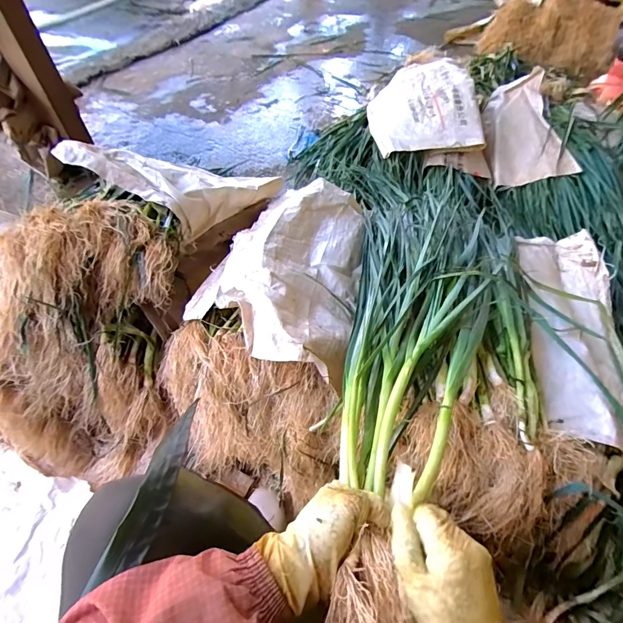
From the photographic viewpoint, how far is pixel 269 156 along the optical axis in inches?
63.73

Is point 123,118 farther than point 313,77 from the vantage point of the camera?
No

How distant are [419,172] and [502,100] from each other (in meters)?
0.501

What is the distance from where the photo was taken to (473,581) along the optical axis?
0.897ft

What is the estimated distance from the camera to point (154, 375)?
0.706m

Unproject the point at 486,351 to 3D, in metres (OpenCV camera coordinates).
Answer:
(0.271, 0.062, 0.563)

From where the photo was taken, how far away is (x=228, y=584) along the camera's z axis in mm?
277

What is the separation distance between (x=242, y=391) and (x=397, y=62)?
2.515 meters

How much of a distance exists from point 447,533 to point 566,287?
68.8 cm

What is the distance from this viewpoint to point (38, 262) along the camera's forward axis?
60.3 centimetres

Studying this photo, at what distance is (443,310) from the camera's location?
55.8 cm

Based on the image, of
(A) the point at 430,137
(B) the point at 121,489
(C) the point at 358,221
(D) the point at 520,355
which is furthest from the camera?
(A) the point at 430,137

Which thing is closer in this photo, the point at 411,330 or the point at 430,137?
the point at 411,330

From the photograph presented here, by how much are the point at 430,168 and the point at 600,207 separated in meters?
0.484

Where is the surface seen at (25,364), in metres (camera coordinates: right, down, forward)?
(-0.497, 0.092, 0.633)

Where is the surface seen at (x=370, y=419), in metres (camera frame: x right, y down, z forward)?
(0.069, 0.127, 0.426)

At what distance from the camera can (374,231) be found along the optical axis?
2.750ft

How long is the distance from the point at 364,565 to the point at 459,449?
0.217 metres

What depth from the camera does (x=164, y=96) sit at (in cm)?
204.4

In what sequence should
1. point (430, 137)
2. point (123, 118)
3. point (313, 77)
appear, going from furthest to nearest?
1. point (313, 77)
2. point (123, 118)
3. point (430, 137)

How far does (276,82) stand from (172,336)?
2027 mm

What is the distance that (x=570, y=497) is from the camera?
50.6 centimetres

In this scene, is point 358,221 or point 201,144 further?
point 201,144
